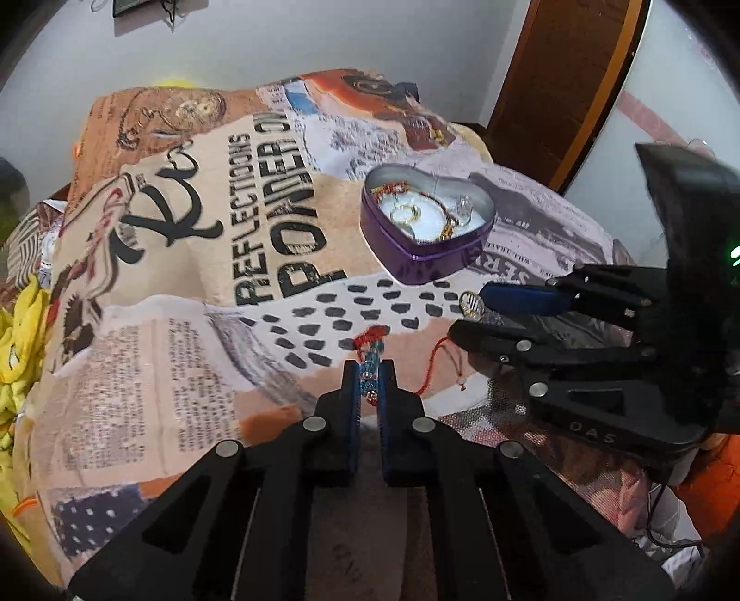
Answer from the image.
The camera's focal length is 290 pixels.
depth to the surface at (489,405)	136 millimetres.
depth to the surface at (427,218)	193 millimetres.
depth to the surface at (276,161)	237 millimetres.
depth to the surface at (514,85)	1397 millimetres.
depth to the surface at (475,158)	305 millimetres.
